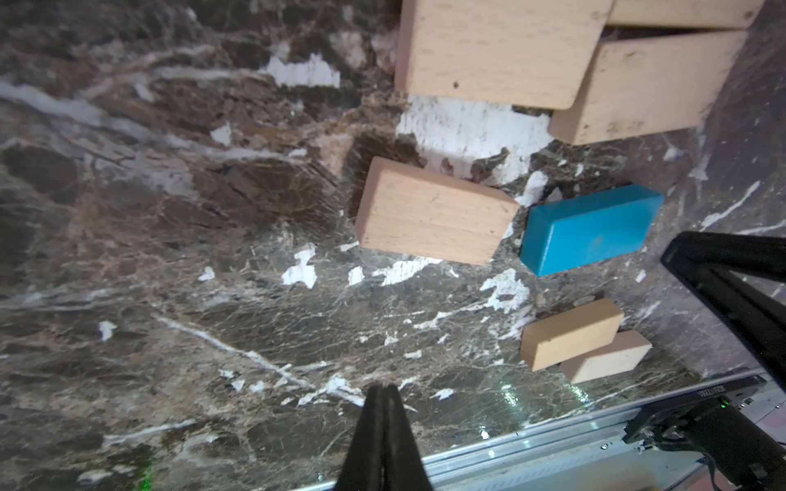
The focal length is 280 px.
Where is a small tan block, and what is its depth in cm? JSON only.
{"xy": [579, 329], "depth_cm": 16.9}
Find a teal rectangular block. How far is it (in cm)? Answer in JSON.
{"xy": [579, 230], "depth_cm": 12.4}
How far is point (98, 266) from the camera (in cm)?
9.7
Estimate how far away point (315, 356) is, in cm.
14.6
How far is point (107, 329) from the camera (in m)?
0.110
